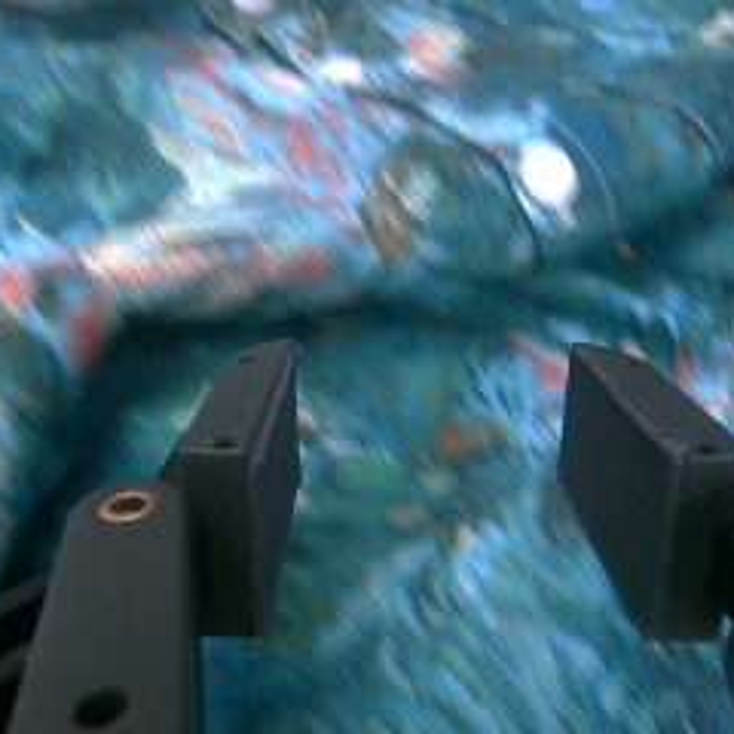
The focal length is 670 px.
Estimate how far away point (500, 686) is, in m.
0.110
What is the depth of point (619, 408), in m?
0.083
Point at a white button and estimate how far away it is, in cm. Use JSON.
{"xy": [545, 169], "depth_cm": 14.8}
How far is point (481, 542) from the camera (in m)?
0.125
